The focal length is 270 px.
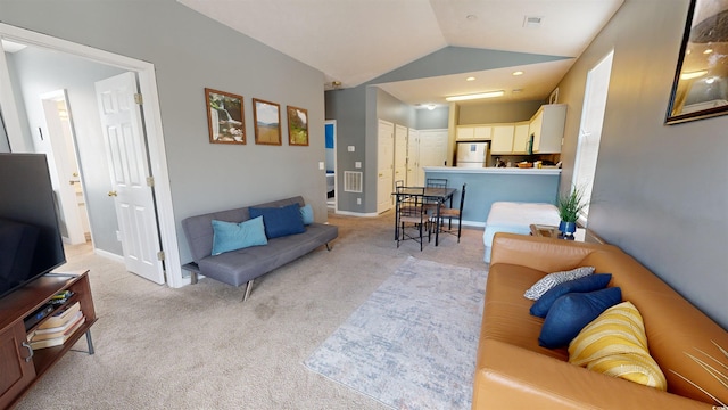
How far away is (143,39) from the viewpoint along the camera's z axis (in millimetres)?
2336

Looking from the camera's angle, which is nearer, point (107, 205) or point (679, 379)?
point (679, 379)

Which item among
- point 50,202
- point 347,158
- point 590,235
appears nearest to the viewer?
point 50,202

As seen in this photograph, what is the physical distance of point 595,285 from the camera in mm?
1455

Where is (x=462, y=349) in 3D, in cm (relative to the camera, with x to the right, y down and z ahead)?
(67, 98, 185)

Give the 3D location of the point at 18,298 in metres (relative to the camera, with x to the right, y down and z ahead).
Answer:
(-1.78, 0.48, 1.39)

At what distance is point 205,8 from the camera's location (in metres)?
2.69

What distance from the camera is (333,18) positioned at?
3252mm

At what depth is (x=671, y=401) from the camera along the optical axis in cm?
72

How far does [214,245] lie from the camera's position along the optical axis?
269 centimetres

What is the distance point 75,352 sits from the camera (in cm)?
184

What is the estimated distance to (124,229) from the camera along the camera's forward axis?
2.91 metres

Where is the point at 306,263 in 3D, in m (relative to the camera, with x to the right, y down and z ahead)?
(-0.70, 0.71, 3.30)

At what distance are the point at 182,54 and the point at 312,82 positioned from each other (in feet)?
6.38

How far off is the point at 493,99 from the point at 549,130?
2.61m

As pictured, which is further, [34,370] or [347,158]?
[347,158]

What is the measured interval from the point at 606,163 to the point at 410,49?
320 centimetres

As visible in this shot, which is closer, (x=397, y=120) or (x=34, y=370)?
(x=34, y=370)

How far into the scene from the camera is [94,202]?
11.0ft

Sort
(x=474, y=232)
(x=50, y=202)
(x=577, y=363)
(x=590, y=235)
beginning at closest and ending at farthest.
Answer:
1. (x=577, y=363)
2. (x=50, y=202)
3. (x=590, y=235)
4. (x=474, y=232)

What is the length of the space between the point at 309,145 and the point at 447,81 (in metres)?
2.73

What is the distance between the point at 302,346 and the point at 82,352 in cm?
148

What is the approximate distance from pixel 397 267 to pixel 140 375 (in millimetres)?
2376
